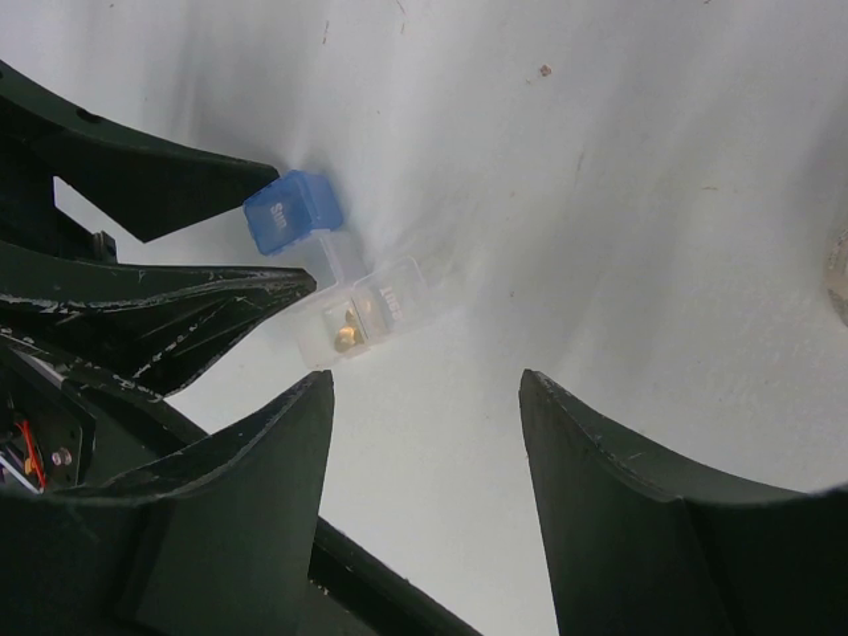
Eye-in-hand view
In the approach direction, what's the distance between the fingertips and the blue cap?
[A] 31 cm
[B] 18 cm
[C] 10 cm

C

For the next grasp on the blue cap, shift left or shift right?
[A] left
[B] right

A

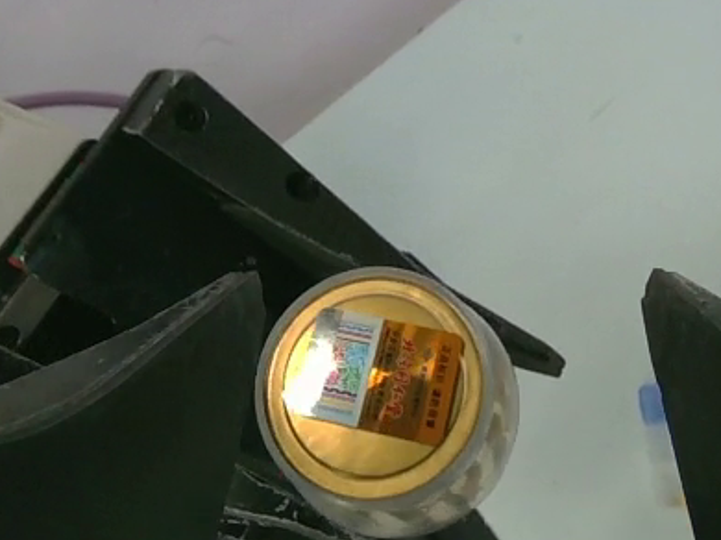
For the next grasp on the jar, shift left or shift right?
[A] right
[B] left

B

